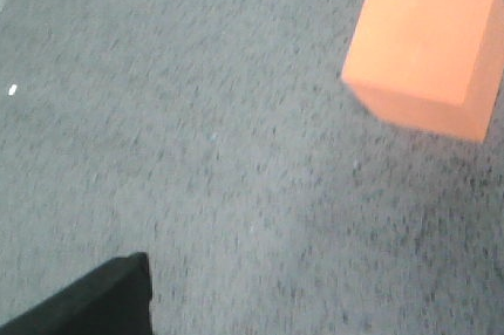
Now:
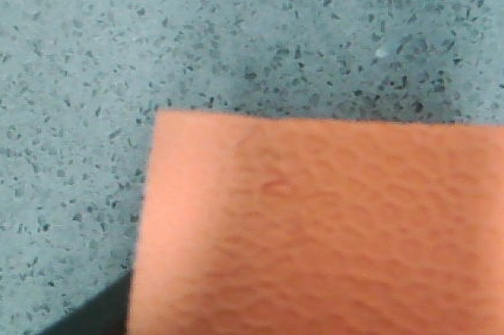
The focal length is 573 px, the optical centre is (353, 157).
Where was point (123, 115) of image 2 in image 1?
[340, 4]
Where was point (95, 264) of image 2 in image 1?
[319, 70]
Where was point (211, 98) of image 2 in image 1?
out of view
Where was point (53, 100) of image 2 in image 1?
out of view
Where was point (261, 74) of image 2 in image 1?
out of view
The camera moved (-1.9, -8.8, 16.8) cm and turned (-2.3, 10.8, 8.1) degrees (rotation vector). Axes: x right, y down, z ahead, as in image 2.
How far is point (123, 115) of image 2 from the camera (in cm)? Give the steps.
In image 1: (340, 4)
Lens distortion: small
Without the rotation = (340, 4) rotated by (2.3, -10.8, -8.1) degrees = (205, -14)
Parallax in y = -14 − 115 = -129 px
Pixels from centre = -14 − 157 = -171 px
Depth = (focal length × move down − pixels from centre × move ahead) ÷ parallax = (573 × (-8.8) − (-171) × 16.8) ÷ (-129) = (-5042.4 − (-2872.8)) ÷ (-129) = -2169.6 ÷ (-129) = 16.8 cm
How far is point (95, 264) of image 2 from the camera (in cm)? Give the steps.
In image 1: (319, 70)
Lens distortion: small
Without the rotation = (319, 70) rotated by (2.3, -10.8, -8.1) degrees = (194, 57)
Parallax in y = 57 − 264 = -207 px
Pixels from centre = 57 − 157 = -100 px
Depth = (focal length × move down − pixels from centre × move ahead) ÷ parallax = (573 × (-8.8) − (-100) × 16.8) ÷ (-207) = (-5042.4 − (-1680)) ÷ (-207) = -3362.4 ÷ (-207) = 16.2 cm
